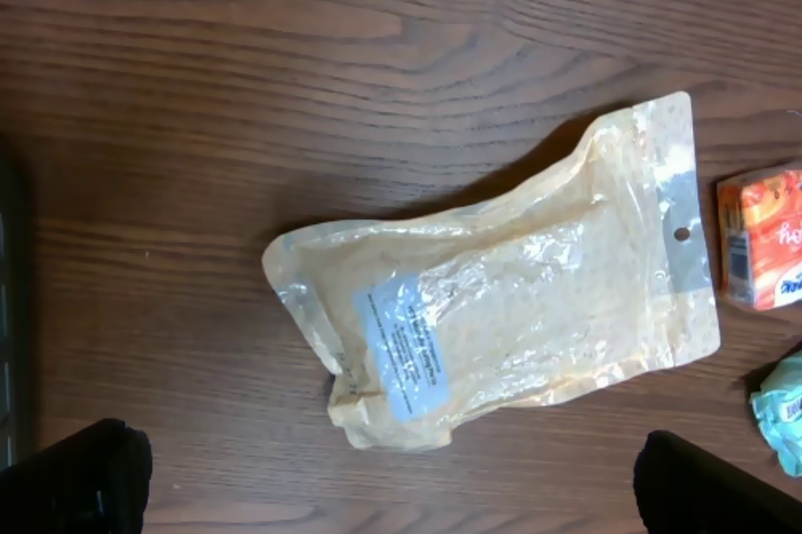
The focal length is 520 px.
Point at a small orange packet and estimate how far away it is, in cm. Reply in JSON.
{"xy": [775, 201], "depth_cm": 28.0}
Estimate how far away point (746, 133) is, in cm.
29.7
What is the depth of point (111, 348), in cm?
28.2
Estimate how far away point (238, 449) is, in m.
0.305
